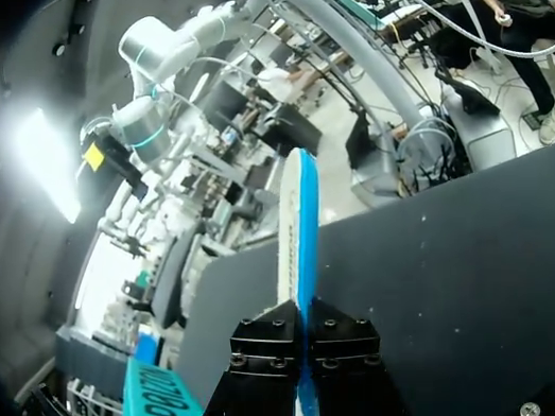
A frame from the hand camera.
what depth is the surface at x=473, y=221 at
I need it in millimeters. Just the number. 136
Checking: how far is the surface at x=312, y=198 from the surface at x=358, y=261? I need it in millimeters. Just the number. 148
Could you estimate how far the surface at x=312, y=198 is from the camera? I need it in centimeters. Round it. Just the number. 11
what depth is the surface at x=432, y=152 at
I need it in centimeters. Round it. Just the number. 80
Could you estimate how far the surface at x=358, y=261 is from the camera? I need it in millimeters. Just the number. 226
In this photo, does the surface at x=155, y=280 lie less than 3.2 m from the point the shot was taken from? yes
